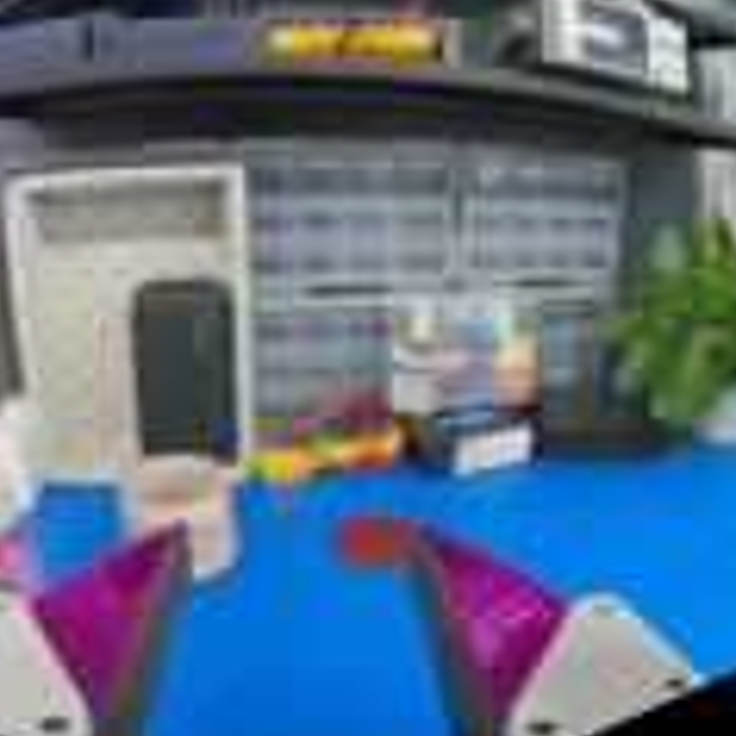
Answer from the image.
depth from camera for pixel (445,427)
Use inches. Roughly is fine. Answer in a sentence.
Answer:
Pixel (445,427) appears at a camera distance of 25 inches.
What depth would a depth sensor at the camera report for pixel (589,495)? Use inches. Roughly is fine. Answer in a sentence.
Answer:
The z-distance from the camera to pixel (589,495) is 23 inches.
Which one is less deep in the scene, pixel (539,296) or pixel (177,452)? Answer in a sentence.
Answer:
For pixel (539,296) versus pixel (177,452), closer to the camera is pixel (177,452).
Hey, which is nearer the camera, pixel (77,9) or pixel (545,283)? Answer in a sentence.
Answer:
Between pixel (545,283) and pixel (77,9), the nearer to the camera turns out to be pixel (77,9).
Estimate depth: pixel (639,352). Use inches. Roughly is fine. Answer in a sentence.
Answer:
The camera is separated from pixel (639,352) by 24 inches.
